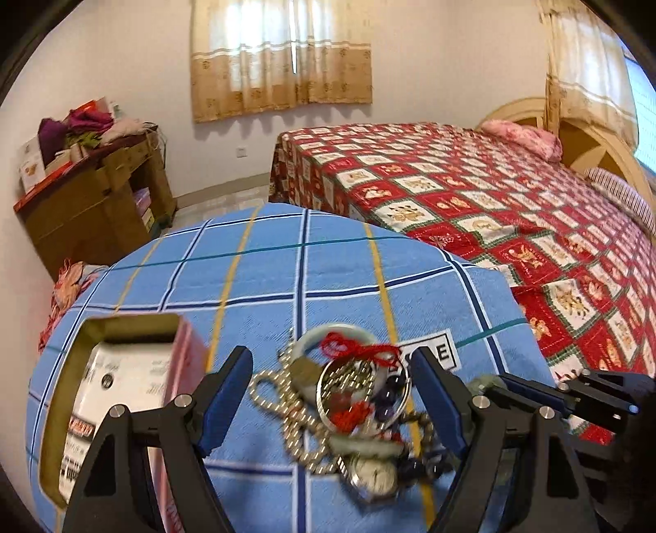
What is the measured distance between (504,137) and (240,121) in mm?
1986

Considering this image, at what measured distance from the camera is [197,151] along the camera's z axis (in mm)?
1641

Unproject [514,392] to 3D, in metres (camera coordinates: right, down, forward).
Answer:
(0.106, 0.064, 0.107)

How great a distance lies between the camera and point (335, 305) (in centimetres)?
22.7

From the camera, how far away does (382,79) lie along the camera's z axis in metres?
1.676

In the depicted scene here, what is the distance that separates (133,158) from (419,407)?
1.663 m

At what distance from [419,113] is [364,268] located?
2.561 m

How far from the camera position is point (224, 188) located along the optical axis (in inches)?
76.59

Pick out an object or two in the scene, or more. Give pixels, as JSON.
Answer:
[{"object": "open tin box", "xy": [123, 394]}, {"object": "pearl strand", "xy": [287, 414]}]

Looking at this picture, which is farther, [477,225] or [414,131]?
[414,131]

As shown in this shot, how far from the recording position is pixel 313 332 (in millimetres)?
196

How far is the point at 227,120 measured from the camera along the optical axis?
61.99 inches

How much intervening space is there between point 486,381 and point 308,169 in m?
0.760

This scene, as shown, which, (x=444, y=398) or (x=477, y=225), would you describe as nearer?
(x=444, y=398)

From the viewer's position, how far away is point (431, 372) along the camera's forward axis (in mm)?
89

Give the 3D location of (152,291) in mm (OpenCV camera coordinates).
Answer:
(-213, 11, 247)

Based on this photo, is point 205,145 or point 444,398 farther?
point 205,145

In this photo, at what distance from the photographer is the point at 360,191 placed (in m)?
0.468
